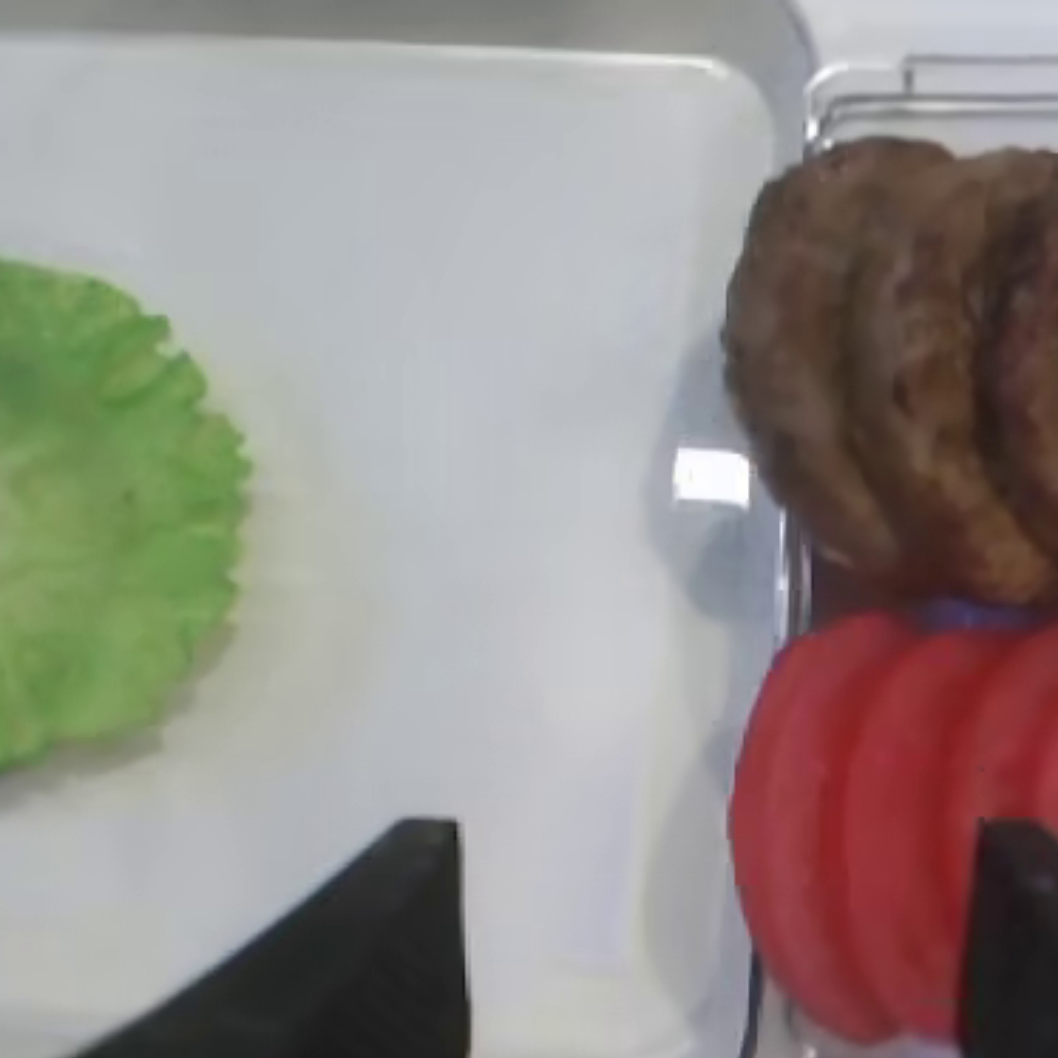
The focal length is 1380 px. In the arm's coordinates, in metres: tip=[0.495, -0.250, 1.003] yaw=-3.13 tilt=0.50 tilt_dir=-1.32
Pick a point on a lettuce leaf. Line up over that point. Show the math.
Lettuce leaf: at (4, 511)
Where the gripper would land: (794, 861)
Offset right in the picture ≈ -0.170 m
Offset up in the picture ≈ 0.070 m
Picture right, in the arm's axes = (cos(yaw), sin(yaw)) = (cos(-3.13), sin(-3.13)) = (-1.000, -0.012)
Picture up, in the arm's axes = (-sin(yaw), cos(yaw)) = (0.012, -1.000)
Move = offset right * picture right + offset up * picture up = -0.170 * (-1.000, -0.012) + 0.070 * (0.012, -1.000) = (0.171, -0.068) m
Goal = tip + move = (0.495, -0.250) + (0.171, -0.068) = (0.666, -0.318) m
Length of the move = sqrt(0.171^2 + (-0.068)^2) = 0.184 m
Lined up before moving (within 0.02 m)? 0.184 >= 0.02, so no
